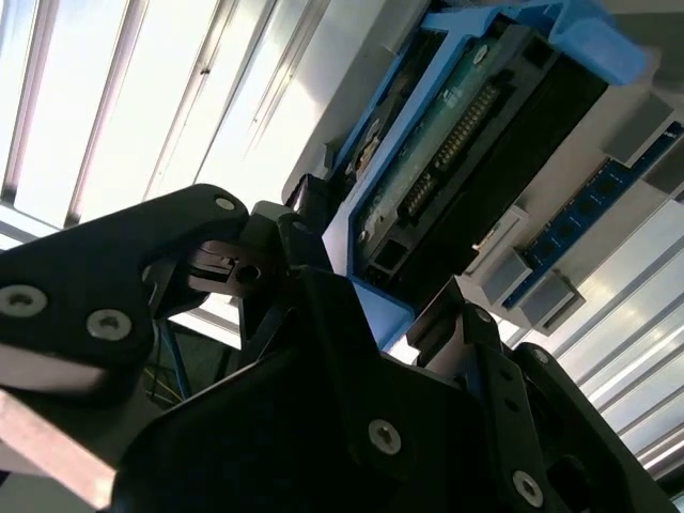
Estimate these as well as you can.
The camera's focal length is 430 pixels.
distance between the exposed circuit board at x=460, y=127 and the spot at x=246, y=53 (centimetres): 17
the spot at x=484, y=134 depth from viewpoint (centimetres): 9
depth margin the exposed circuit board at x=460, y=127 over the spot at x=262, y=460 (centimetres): 4
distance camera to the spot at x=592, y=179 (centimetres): 25
